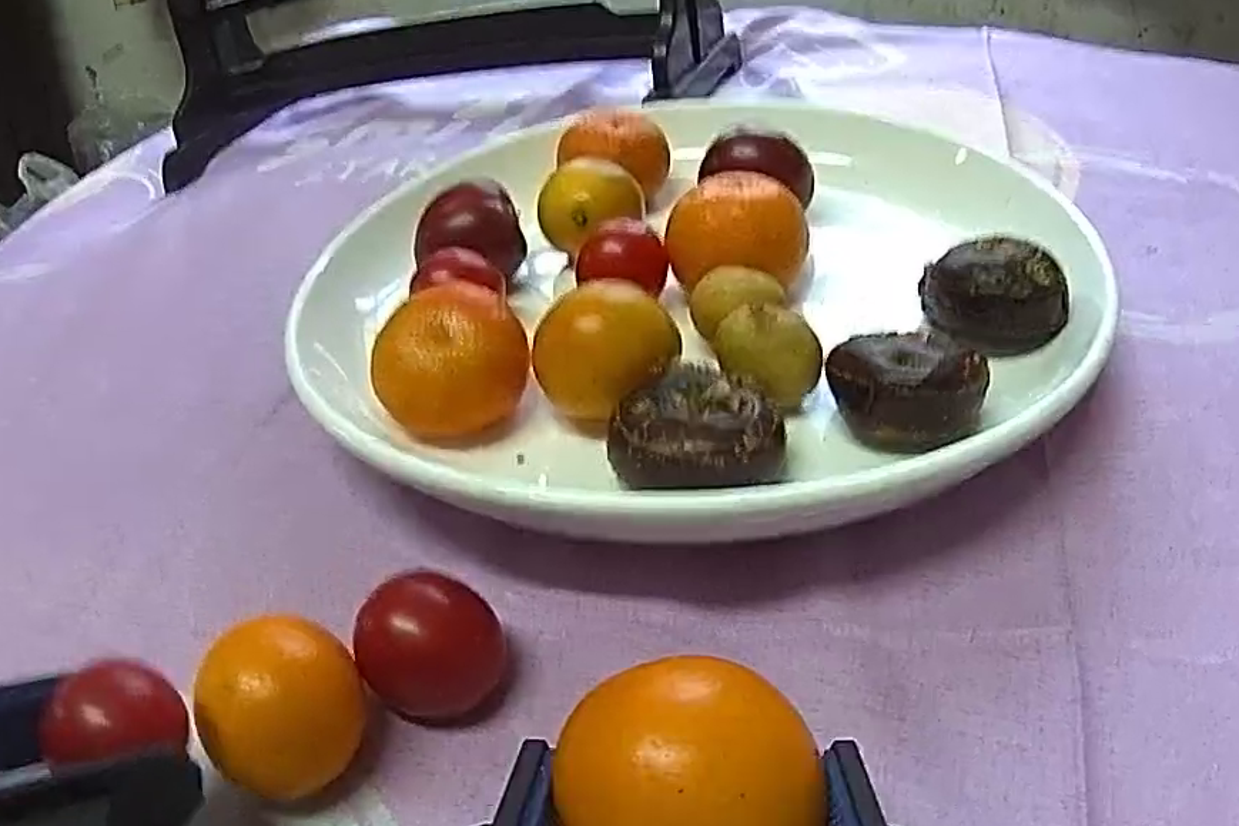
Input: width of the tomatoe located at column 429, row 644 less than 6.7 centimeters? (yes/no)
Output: yes
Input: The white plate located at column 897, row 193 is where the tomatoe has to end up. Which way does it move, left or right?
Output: right
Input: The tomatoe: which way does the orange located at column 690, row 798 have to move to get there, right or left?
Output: left
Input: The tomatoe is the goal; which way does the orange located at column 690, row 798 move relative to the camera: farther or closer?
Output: farther
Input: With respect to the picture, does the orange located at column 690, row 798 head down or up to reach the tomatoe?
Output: up
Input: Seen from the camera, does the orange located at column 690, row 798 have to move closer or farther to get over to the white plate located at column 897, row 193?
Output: farther
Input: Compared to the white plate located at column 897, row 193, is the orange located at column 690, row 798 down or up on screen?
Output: down
